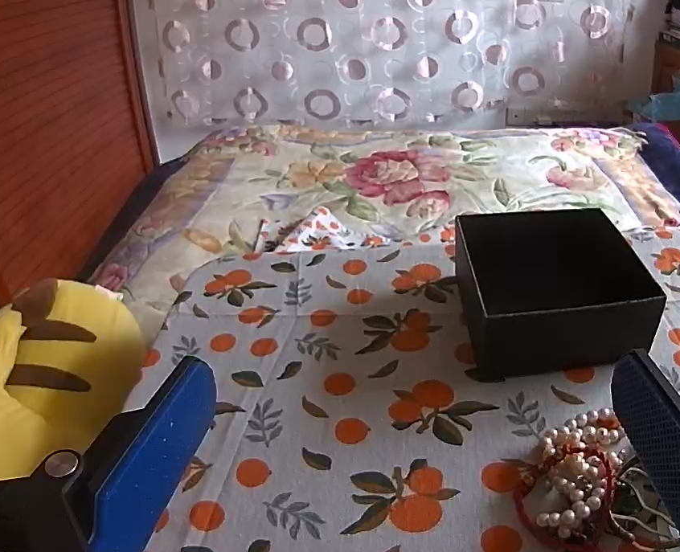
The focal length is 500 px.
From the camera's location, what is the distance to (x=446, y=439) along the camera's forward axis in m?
0.28

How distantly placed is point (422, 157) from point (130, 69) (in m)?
0.84

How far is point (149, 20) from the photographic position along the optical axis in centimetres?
194.5

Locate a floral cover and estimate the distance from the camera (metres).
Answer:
[400, 179], 1.209 metres

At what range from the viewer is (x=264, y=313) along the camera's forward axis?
1.333 feet

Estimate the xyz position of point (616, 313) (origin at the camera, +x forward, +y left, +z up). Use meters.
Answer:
(0.278, -0.173, -0.028)

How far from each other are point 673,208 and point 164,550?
3.890ft

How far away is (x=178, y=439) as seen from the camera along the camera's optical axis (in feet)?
0.33

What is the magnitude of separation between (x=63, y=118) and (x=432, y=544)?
1.05 meters

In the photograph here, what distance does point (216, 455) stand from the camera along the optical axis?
11.52 inches

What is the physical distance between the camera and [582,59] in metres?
1.88

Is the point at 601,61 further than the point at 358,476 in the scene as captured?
Yes

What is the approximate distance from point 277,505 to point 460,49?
82.50 inches

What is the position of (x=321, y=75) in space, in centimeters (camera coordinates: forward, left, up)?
(206.1, 10.1, 87.9)

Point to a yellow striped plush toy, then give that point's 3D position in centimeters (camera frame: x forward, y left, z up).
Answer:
(38, 388), at (45.3, 32.7, -12.8)

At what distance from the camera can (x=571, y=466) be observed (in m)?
0.23

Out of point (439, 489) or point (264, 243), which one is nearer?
point (439, 489)

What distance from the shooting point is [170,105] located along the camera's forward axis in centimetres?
217.3

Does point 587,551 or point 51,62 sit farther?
point 51,62
